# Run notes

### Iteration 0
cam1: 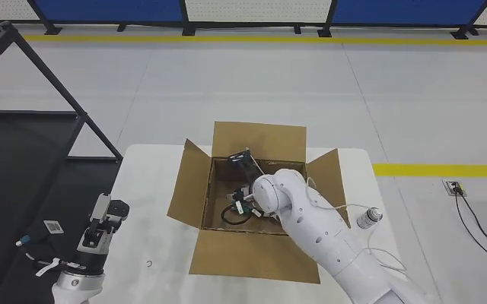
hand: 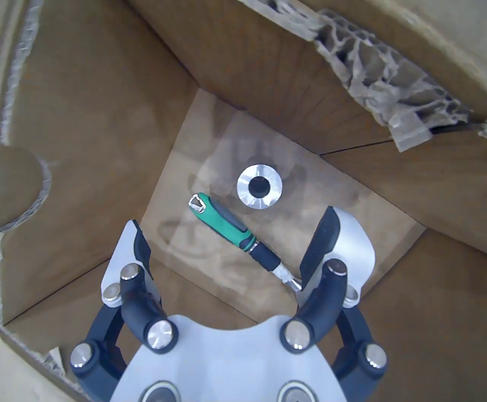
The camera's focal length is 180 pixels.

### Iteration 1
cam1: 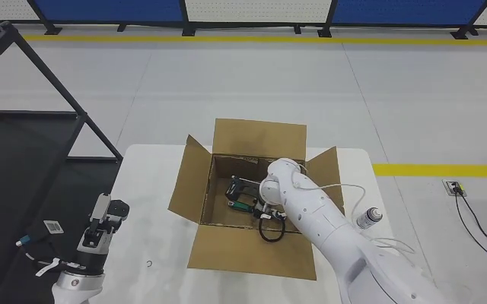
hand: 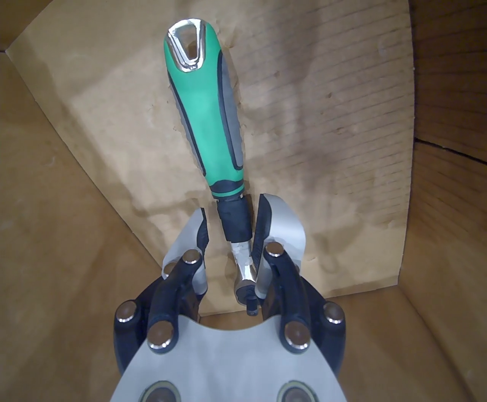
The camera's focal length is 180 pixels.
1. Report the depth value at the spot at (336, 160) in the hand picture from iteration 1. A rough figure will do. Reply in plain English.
Maybe 12 cm.
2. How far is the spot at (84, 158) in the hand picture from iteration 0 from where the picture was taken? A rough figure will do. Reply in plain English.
It's 12 cm away.
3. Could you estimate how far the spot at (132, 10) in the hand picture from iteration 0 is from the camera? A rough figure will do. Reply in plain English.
The depth is 9 cm.
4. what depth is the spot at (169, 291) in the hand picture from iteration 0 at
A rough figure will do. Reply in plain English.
Somewhere near 22 cm.
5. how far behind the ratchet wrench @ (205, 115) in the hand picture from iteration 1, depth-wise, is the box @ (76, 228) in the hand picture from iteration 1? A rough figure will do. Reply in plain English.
Just about 4 cm.
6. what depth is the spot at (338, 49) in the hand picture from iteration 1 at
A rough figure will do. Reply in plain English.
That's 9 cm.
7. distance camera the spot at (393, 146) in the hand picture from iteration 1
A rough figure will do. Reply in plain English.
Around 11 cm.
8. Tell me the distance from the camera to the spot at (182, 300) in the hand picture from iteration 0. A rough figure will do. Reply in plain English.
22 cm, roughly.
